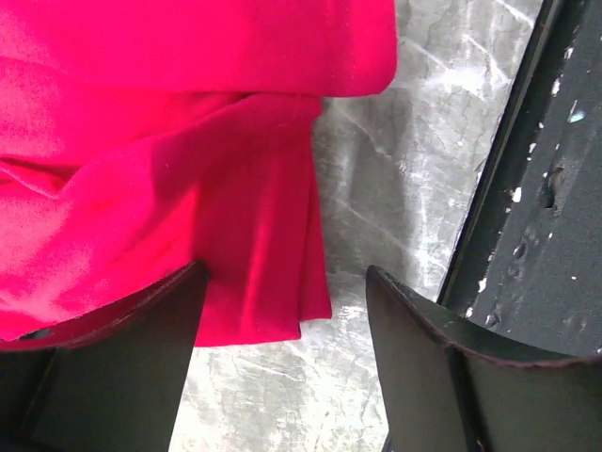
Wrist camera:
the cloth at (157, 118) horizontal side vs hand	Left.
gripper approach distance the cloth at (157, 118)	30 millimeters.
